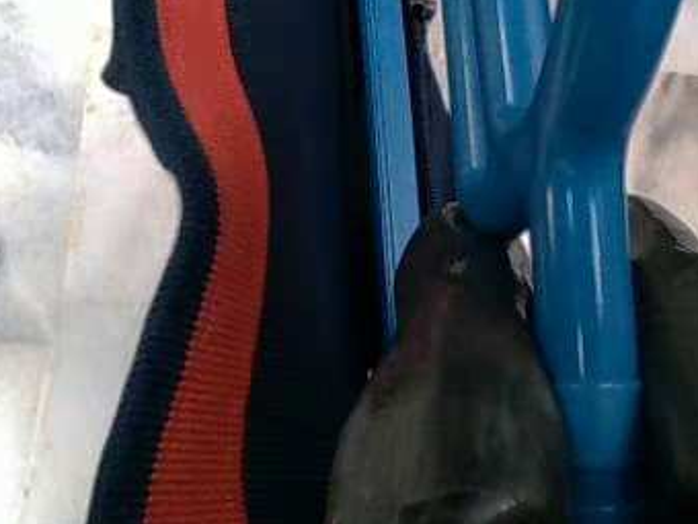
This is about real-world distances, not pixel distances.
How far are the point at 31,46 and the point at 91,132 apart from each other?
0.367ft

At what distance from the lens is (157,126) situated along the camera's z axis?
0.102 metres

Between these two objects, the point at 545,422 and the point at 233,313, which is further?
the point at 233,313

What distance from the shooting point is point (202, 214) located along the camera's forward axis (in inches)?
3.84

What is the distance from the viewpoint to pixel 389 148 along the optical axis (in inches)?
4.48

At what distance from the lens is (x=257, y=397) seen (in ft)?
0.314

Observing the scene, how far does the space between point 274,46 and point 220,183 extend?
2.7 cm

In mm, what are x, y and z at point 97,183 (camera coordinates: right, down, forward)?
(-237, -76, 830)

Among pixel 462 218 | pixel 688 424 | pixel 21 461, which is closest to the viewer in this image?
pixel 688 424

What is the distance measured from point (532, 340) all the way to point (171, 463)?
4.1 centimetres

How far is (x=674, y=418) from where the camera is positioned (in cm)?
6.0

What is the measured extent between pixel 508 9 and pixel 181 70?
0.043 meters

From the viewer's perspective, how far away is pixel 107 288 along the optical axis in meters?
0.810

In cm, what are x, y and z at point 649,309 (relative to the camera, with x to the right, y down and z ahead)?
(2.4, 0.4, 6.6)

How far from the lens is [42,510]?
762 millimetres

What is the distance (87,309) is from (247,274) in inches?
29.25

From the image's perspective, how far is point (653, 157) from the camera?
0.889 m

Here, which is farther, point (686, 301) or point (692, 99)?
point (692, 99)

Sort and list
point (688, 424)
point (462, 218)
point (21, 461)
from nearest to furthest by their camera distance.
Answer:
point (688, 424) < point (462, 218) < point (21, 461)

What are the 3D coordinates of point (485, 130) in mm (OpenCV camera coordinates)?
(13, -13, 80)

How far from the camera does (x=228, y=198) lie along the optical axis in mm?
100

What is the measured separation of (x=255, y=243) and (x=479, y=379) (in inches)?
1.81

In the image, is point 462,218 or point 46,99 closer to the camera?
point 462,218
